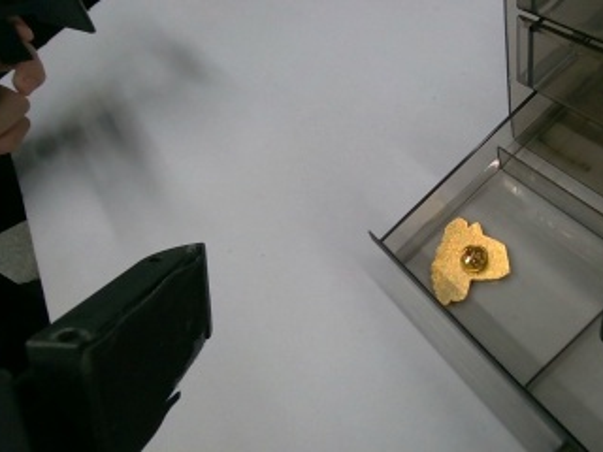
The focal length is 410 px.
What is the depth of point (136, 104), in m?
0.330
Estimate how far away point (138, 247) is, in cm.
25.5
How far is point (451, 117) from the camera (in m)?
0.214
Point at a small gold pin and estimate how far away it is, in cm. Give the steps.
Pixel: (470, 258)
Opposite edges: (432, 275), (494, 239)
Size in pixels = sqrt((494 - 432)**2 + (275 - 239)**2) = 72 px
Real size ~ 3.0 cm
Distance from the camera = focal length * real size / size in pixels = 410 * 3.0 / 72 = 17.1 cm
